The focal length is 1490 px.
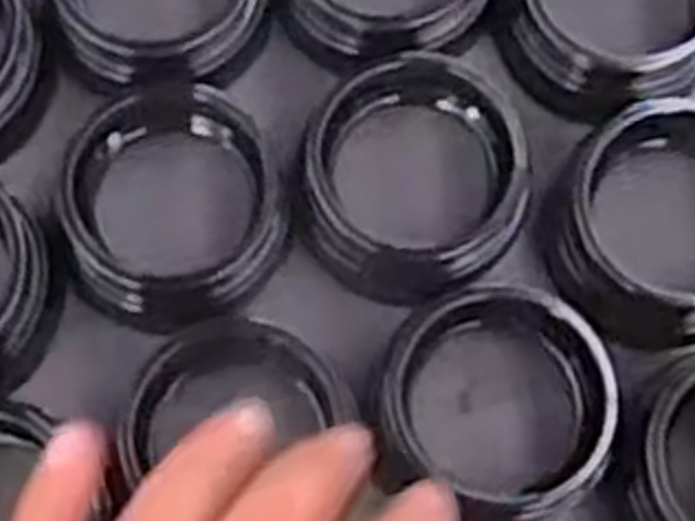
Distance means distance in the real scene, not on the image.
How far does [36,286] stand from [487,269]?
0.13 m

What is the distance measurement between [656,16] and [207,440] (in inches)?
8.66

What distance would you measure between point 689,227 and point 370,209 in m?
0.09

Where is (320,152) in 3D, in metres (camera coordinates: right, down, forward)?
(-0.008, -0.030, 0.415)

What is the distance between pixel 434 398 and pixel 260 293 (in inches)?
2.35

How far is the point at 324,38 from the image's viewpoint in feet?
1.48

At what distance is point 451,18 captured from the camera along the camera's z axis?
1.487 ft

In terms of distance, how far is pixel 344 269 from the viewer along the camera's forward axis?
0.44 m

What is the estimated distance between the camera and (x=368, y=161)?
44.8 cm

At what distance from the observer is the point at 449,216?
44.5 cm

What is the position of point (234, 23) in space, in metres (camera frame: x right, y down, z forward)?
(-0.034, -0.072, 0.447)

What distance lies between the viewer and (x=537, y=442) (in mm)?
420

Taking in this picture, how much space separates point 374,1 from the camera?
0.48 meters

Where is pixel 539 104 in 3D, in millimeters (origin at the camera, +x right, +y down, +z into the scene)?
(59, -48, 455)

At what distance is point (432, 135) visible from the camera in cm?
44.9

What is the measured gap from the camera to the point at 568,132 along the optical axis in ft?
1.48
